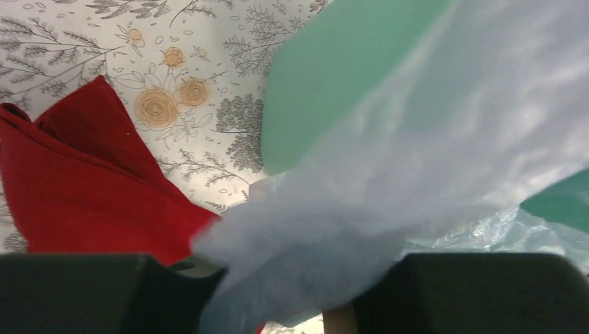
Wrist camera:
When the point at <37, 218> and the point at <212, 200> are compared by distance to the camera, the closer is the point at <37, 218>.
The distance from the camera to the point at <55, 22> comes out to 25.6 cm.
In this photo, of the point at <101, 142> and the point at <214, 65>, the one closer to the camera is the point at <101, 142>.
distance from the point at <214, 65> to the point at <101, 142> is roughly 13.7 cm
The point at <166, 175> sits 30.5 cm from the camera.
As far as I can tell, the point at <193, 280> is 5.0 cm from the camera.
